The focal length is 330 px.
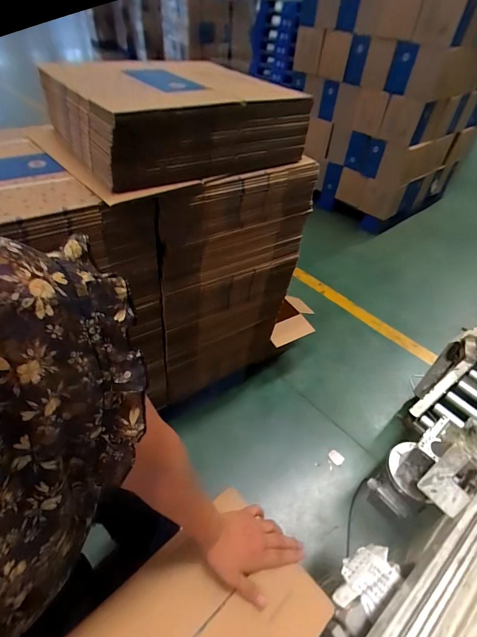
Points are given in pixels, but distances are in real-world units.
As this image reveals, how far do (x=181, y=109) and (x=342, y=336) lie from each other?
1.581 m

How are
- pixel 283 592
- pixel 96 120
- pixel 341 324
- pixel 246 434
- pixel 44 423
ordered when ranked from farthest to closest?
pixel 341 324 > pixel 246 434 > pixel 96 120 > pixel 283 592 > pixel 44 423

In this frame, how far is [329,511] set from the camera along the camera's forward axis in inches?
51.22

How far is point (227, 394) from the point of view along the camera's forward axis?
160.5 cm

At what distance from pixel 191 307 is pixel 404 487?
0.741 meters

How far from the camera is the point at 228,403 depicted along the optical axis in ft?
5.268

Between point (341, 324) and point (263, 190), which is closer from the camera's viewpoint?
point (263, 190)

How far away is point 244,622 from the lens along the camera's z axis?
1.578ft

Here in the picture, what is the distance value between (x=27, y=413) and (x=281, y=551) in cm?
51.4

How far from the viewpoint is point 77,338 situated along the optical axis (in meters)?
0.202

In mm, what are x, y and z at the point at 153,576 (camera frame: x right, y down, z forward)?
(-133, 404, 523)

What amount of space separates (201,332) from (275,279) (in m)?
0.328

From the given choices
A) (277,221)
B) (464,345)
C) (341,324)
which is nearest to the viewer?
(277,221)

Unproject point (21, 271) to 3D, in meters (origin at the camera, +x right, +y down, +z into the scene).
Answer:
(-0.116, -0.025, 0.179)

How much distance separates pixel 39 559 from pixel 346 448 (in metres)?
1.431

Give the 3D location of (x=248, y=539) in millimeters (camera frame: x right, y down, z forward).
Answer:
(17, 353, 533)

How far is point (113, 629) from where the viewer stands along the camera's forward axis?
18.83 inches

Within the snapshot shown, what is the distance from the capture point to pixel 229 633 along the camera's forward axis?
47.3cm

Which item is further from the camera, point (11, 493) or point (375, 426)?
point (375, 426)

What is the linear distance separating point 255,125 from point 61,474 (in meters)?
0.836

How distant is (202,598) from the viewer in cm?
50.2

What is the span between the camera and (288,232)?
108.6 centimetres

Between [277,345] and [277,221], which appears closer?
[277,221]
